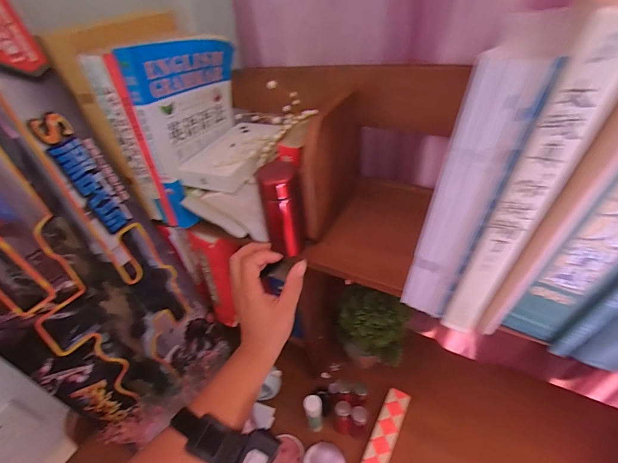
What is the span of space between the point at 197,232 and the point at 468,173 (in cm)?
39.6

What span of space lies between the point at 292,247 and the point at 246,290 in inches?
4.05

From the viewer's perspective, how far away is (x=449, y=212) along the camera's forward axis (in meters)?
0.287

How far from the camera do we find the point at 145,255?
530 millimetres

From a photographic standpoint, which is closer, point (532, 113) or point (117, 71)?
point (532, 113)

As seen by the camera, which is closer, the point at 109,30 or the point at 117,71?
the point at 117,71

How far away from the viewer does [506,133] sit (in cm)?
22.8

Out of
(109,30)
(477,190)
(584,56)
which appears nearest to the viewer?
(584,56)

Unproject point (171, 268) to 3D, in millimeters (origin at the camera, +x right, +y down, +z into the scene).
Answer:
(-228, 62, 560)

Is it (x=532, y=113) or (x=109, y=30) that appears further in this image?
(x=109, y=30)

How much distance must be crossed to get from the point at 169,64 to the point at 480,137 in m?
0.387

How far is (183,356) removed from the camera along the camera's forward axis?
1.962ft

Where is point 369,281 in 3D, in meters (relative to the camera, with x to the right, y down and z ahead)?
(0.085, 0.070, 0.473)

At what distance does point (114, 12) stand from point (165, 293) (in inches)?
17.27

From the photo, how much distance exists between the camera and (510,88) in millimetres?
213

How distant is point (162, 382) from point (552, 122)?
0.613m

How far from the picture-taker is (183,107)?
467 millimetres

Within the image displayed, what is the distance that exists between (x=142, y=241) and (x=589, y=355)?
1.845ft

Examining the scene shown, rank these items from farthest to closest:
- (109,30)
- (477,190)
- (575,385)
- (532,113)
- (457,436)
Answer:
1. (575,385)
2. (457,436)
3. (109,30)
4. (477,190)
5. (532,113)

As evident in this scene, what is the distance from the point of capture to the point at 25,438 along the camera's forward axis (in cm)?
59.0

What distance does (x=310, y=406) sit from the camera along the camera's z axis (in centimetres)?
55.1

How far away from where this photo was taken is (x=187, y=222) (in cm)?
51.8

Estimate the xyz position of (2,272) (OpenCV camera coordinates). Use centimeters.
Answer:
(-34.8, 4.7, 38.2)
